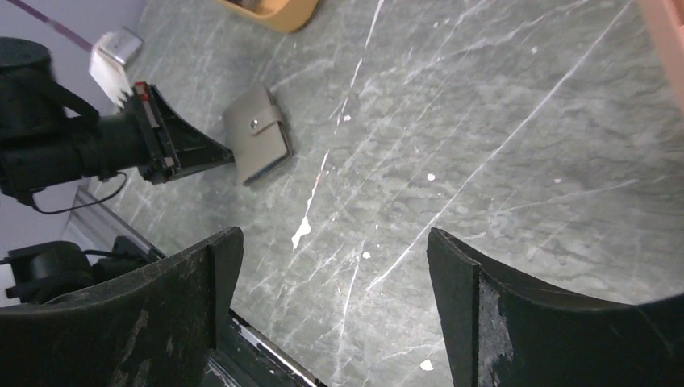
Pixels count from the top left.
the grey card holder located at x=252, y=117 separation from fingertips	30.3 centimeters
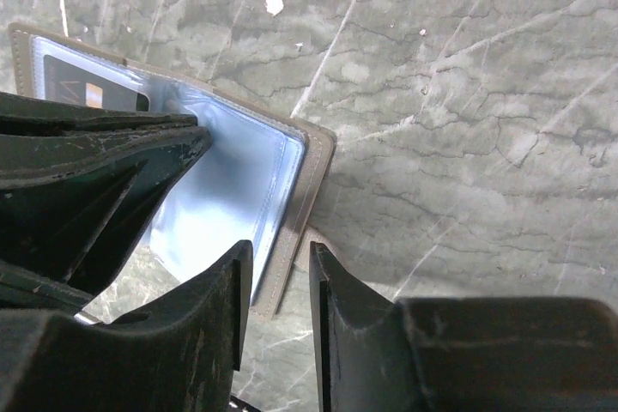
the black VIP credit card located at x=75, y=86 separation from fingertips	13.0 centimeters
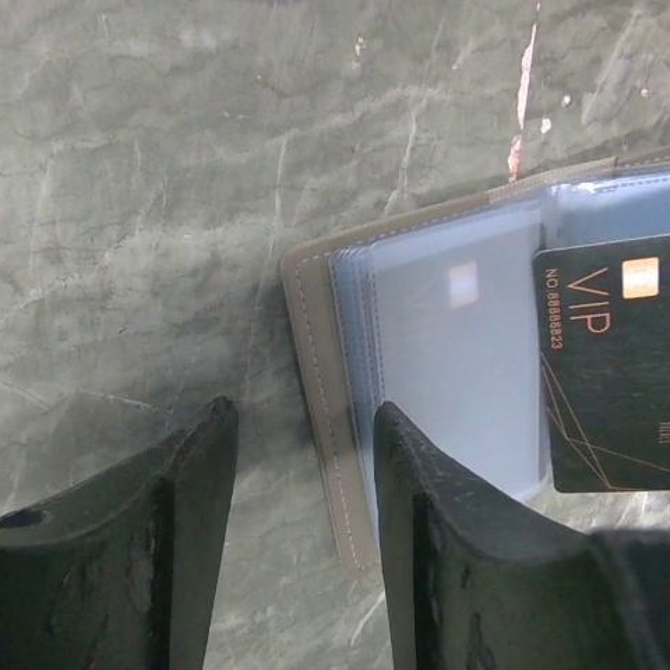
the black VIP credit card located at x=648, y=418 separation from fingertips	10.3 centimeters
